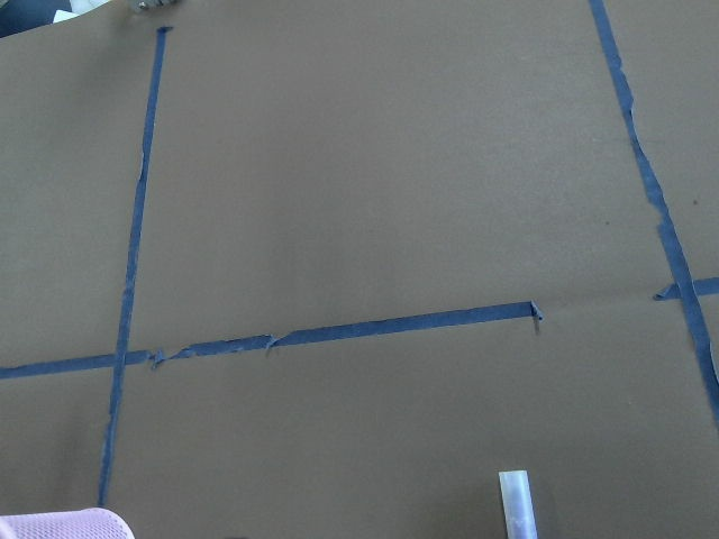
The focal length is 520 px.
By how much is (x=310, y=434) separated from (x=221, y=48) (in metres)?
0.374

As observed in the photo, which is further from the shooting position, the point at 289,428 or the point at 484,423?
the point at 289,428

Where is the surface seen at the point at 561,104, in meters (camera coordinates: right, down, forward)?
(0.150, -0.122, 0.389)

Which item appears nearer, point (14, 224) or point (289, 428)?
point (289, 428)

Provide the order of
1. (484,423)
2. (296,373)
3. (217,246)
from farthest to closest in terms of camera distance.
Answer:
(217,246), (296,373), (484,423)

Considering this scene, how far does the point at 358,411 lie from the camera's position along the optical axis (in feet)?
1.121

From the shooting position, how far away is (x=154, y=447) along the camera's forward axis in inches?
14.47

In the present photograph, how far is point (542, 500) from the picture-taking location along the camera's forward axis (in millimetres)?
297

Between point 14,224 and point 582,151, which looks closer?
point 582,151

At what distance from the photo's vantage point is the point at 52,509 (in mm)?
369

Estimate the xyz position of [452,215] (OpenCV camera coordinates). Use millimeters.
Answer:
(66, -38, 378)

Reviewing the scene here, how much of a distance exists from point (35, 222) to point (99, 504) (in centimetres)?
26.6

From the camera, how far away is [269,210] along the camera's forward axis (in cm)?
42.0

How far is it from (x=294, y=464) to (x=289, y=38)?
374 mm

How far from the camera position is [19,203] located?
49.3 centimetres

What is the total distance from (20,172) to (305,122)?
0.972 ft

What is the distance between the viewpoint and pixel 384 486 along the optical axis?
1.052 ft

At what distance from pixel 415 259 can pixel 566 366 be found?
0.400ft

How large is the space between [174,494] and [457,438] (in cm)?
19.4

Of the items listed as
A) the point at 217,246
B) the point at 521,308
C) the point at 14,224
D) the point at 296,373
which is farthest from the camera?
the point at 14,224

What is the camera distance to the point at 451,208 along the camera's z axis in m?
0.380

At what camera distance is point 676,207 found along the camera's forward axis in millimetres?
340

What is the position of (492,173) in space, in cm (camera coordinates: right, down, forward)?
(9.7, -6.9, 38.2)
